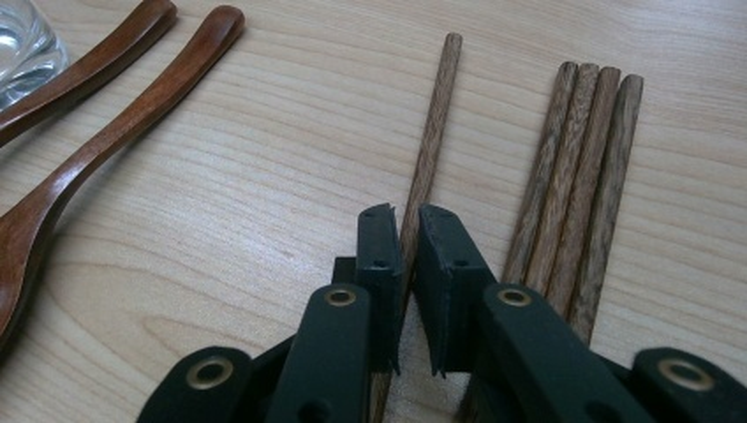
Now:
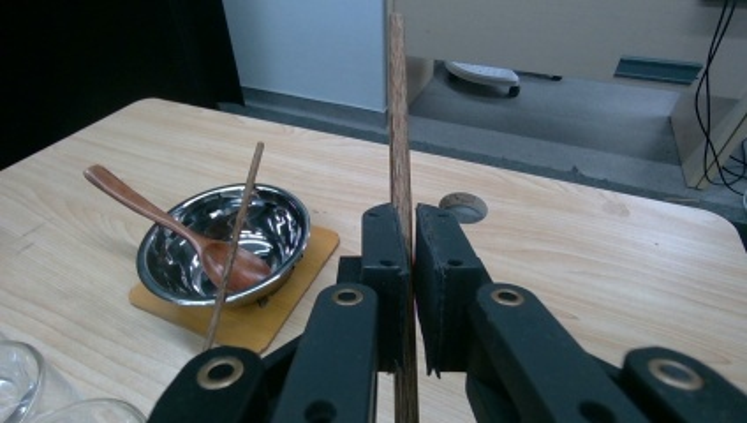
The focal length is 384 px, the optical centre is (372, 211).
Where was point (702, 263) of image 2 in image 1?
out of view
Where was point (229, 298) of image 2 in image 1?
out of view
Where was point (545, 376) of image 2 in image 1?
on the gripper
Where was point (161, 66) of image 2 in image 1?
out of view
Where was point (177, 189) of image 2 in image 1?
out of view
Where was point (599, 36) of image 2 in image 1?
out of view
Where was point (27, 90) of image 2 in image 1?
out of view
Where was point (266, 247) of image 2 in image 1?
out of view
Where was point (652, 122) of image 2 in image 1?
out of view
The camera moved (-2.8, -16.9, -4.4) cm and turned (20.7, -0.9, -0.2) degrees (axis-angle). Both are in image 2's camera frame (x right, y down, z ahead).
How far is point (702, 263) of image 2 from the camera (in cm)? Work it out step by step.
Same point in image 1: out of view, so can't triangulate
Depth by eye ≈ 33.5 cm
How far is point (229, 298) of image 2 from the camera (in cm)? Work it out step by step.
Same point in image 1: out of view, so can't triangulate
Depth by eye ≈ 26.2 cm
